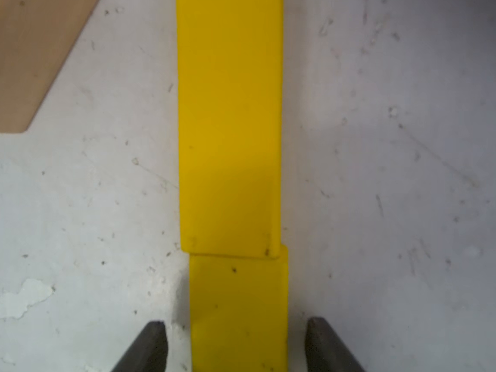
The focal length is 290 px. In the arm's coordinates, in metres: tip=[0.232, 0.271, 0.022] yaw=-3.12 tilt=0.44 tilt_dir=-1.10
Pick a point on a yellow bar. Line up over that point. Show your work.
Yellow bar: pixel (236, 288)
Where the gripper would land: (235, 337)
Gap right in the image ≈ 0.001 m
Gap up in the image ≈ 0.017 m
Image right, in the arm's axes = (cos(yaw), sin(yaw)) = (cos(-3.12), sin(-3.12)) = (-1.000, -0.022)
Image up, in the arm's axes = (-sin(yaw), cos(yaw)) = (0.022, -1.000)
Move = gap right × image right + gap up × image up = 0.001 × (-1.000, -0.022) + 0.017 × (0.022, -1.000) = (-0.001, -0.017) m
New position = tip + move = (0.232, 0.271) + (-0.001, -0.017) = (0.231, 0.254) m
Length of the move = √((-0.001)² + (-0.017)²) = 0.017 m
Lined up before the move (within 0.02 m)? 0.017 < 0.02, so yes
